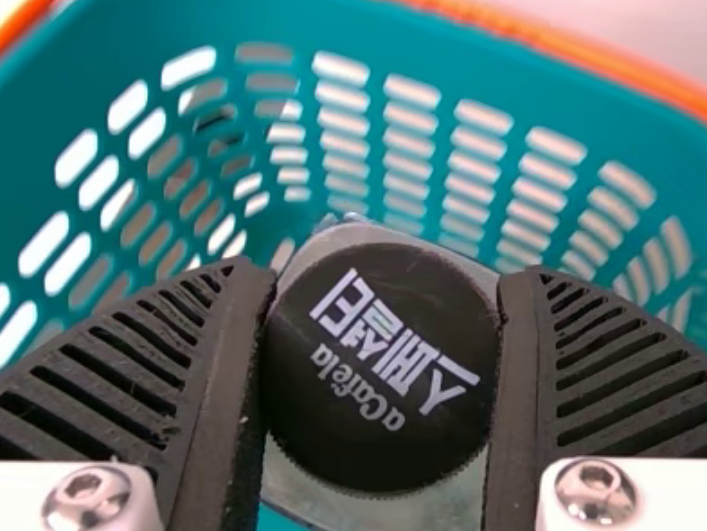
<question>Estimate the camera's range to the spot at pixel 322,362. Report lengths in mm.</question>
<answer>About 108 mm from the camera.</answer>
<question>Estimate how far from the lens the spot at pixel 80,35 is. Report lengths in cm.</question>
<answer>The depth is 26.3 cm.</answer>
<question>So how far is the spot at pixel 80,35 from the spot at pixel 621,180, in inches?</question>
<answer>Roughly 8.6 in in a straight line.</answer>
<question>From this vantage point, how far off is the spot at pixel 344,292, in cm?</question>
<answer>Approximately 11.0 cm.</answer>
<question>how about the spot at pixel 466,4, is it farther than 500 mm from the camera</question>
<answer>No</answer>
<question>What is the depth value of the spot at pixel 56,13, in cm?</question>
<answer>The camera is 25.5 cm from the spot at pixel 56,13.</answer>
